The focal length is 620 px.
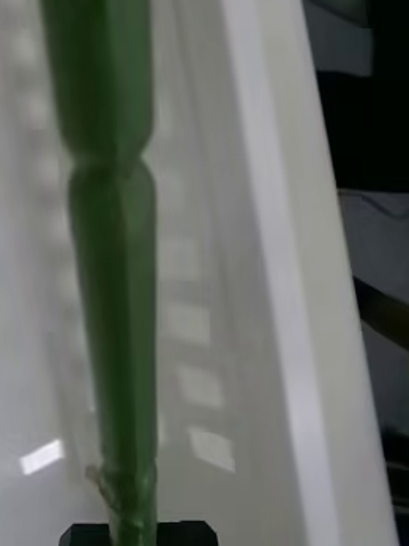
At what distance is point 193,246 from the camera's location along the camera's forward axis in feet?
0.706

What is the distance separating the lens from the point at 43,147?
9.87 inches

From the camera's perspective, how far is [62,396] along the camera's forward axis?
0.263 metres

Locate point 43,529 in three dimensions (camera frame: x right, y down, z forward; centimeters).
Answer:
(-6.8, 10.8, 26.2)

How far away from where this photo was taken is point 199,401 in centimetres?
23.7

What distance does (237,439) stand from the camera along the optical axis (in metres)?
0.228

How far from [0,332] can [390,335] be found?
1.805 ft

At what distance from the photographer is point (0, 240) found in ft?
0.795

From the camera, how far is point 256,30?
18.5 cm

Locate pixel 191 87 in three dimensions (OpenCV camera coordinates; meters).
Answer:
(-0.004, -0.059, 0.194)

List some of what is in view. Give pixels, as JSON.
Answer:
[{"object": "thick green stem", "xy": [95, 120]}]

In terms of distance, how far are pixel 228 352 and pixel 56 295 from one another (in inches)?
3.27

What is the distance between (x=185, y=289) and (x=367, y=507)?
26.3cm

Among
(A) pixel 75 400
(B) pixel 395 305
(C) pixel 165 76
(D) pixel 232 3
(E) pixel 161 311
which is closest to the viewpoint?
(D) pixel 232 3

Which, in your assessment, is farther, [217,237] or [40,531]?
[40,531]

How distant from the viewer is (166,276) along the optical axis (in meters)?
0.230

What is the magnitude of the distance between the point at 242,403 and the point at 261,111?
3.90 inches

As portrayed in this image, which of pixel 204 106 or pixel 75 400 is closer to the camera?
pixel 204 106
